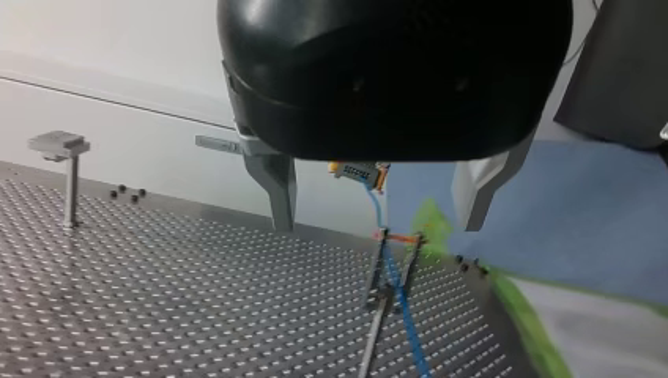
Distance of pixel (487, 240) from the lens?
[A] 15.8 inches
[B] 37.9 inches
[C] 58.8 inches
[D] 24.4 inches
[B]
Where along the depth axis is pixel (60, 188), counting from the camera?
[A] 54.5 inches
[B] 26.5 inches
[B]
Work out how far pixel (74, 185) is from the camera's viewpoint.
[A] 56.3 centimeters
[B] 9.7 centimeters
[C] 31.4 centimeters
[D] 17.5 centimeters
[A]
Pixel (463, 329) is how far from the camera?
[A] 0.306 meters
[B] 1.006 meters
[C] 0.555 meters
[C]
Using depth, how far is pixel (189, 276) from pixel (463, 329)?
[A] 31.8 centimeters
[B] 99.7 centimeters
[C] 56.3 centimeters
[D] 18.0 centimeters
[A]
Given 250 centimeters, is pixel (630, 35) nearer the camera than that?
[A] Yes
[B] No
[A]
